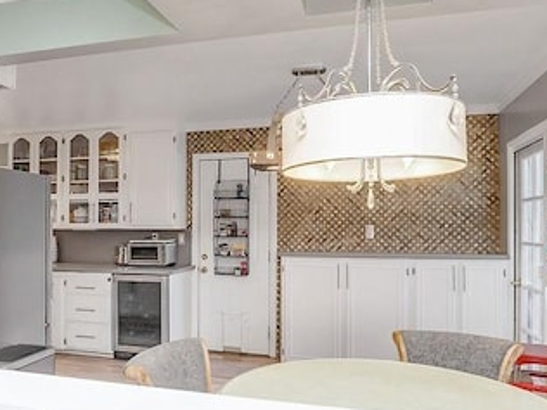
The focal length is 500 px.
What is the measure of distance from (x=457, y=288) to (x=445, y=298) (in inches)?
4.8

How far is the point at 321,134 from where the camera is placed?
132 cm

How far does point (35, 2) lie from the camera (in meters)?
2.08

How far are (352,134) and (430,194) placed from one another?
3734 millimetres

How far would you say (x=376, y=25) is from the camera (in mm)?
2509

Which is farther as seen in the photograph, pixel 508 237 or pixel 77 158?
pixel 77 158

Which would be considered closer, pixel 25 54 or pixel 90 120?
pixel 25 54

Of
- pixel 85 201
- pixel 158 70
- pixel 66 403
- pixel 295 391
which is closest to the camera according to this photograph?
pixel 66 403

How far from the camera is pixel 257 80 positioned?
3658mm

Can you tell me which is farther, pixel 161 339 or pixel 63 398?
pixel 161 339

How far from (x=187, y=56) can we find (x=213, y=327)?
2.85 metres

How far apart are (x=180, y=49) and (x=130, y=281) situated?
2455mm

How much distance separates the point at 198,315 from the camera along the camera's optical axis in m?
5.05

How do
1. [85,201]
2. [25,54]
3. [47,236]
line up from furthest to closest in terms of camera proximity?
[85,201]
[47,236]
[25,54]

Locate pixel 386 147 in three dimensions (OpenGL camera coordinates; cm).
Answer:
(27, 13, -126)

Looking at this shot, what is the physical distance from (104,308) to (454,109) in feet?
13.5

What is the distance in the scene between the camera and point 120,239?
526 centimetres

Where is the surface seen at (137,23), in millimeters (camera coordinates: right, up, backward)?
(-538, 700, -1978)

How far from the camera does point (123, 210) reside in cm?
501

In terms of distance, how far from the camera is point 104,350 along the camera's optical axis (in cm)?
462

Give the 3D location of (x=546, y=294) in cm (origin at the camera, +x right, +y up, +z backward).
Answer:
(175, -60, -340)

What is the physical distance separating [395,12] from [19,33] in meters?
1.52

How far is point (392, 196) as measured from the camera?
4.92 metres
